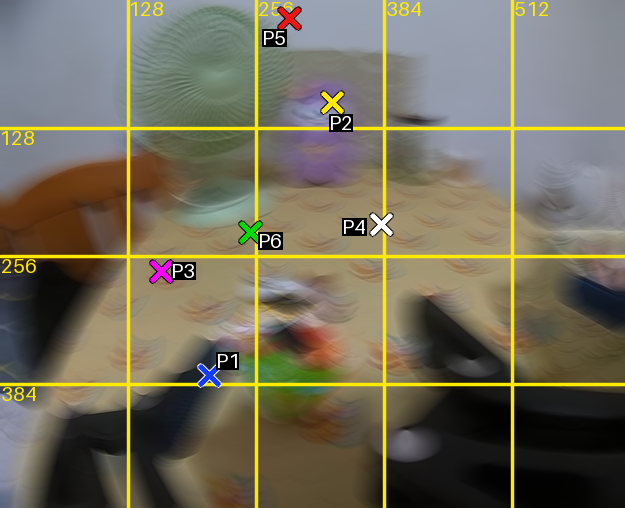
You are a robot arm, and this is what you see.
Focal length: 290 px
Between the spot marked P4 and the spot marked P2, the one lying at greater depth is the spot marked P2.
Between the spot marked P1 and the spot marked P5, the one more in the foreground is the spot marked P1.
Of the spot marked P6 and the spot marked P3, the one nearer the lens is the spot marked P3.
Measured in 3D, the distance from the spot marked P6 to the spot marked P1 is 32 cm.
